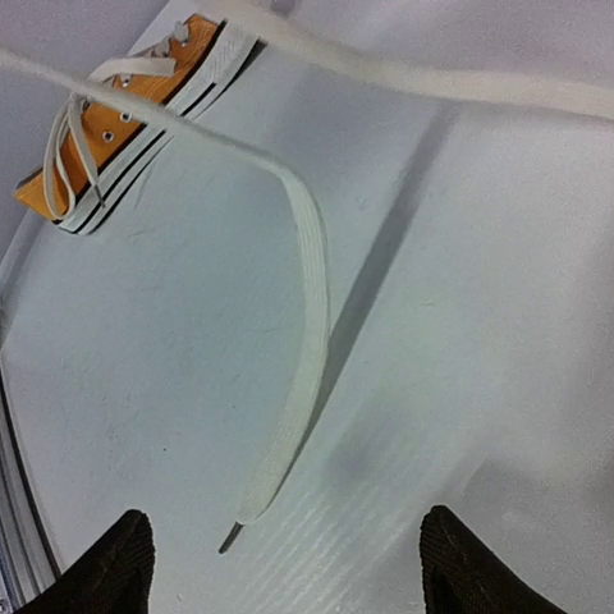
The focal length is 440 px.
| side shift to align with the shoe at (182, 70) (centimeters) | 7 to the left |
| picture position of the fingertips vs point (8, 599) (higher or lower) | higher |
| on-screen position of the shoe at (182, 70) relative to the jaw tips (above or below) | above |
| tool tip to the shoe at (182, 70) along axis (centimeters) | 25 |
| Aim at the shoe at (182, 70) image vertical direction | up |
